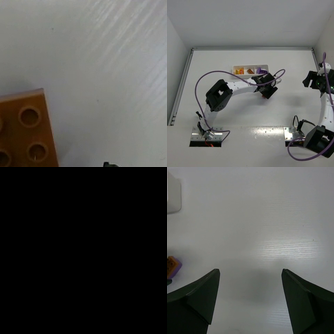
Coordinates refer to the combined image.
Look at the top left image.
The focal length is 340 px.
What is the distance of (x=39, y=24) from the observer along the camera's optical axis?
160 millimetres

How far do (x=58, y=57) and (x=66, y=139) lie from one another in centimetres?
4.2

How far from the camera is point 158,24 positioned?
0.550ft

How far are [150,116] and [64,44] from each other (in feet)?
0.19

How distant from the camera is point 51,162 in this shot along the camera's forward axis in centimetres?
14.4

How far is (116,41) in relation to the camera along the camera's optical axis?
0.17 m

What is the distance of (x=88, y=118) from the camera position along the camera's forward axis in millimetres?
172

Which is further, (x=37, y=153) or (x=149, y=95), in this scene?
(x=149, y=95)

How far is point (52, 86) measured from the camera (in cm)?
16.6

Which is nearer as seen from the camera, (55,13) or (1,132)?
(1,132)

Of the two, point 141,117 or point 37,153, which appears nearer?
point 37,153

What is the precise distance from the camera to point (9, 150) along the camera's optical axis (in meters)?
0.14

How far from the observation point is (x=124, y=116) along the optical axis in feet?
0.57

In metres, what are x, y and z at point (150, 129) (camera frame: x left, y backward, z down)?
(-0.034, -0.177, 0.024)

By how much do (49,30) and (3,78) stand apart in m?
0.03

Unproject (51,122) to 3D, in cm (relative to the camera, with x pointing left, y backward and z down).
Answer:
(1.6, -16.9, 1.9)

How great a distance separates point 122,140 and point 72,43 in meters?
0.06
